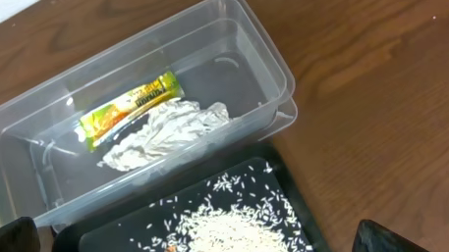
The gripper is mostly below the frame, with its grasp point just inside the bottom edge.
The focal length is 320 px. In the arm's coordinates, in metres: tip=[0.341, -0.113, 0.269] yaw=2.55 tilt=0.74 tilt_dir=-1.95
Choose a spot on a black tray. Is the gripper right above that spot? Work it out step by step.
Black tray: at (94, 243)
Where the gripper would land: (238, 232)
Gap right in the picture ≈ -0.169 m
Gap up in the picture ≈ -0.016 m
Picture right, in the arm's axes = (cos(yaw), sin(yaw)) = (cos(2.55), sin(2.55)) = (-0.830, 0.558)
Picture up, in the arm's axes = (-sin(yaw), cos(yaw)) = (-0.558, -0.830)
Move = gap right * picture right + gap up * picture up = -0.169 * (-0.830, 0.558) + (-0.016) * (-0.558, -0.830) = (0.149, -0.081) m
New position = tip + move = (0.341, -0.113) + (0.149, -0.081) = (0.490, -0.194) m
Length of the move = sqrt(0.149^2 + (-0.081)^2) = 0.170 m
Lined up (within 0.02 m)? 0.170 >= 0.02, so no
